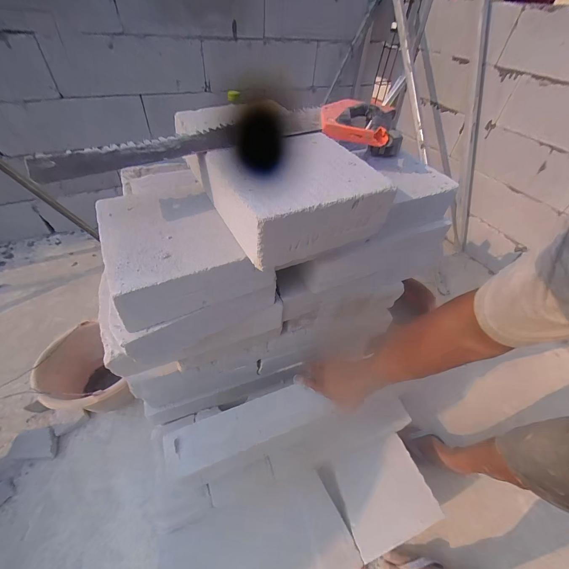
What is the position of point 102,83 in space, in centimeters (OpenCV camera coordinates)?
(-81.7, -90.3, 126.0)

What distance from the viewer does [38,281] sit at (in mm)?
1289

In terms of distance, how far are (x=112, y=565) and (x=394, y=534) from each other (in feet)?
2.221

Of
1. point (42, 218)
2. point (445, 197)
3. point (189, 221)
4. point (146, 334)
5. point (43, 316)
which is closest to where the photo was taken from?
point (146, 334)

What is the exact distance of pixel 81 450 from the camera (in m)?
0.835

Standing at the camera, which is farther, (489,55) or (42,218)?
(42,218)

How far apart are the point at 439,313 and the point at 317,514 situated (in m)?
0.584

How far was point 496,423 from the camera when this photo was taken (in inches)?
38.79

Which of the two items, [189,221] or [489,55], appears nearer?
[189,221]

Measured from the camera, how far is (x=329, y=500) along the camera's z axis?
2.185 ft

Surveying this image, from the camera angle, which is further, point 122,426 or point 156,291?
point 122,426

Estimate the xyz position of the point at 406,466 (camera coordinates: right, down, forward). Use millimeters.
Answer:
(315, 471, 723)

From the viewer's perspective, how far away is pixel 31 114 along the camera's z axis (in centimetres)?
121.1

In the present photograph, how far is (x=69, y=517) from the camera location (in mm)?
725

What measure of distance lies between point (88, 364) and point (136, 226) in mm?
833

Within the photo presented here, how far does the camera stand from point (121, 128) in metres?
1.465

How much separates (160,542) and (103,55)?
1693 millimetres

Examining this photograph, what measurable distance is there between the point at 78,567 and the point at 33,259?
4.384 feet

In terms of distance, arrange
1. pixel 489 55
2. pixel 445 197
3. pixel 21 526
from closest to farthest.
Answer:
pixel 445 197 → pixel 21 526 → pixel 489 55

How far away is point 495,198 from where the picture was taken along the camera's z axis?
1.410 metres

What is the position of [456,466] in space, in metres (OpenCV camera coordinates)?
(0.495, 0.525, 0.805)

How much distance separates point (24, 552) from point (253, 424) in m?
0.722

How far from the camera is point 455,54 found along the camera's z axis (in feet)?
4.487
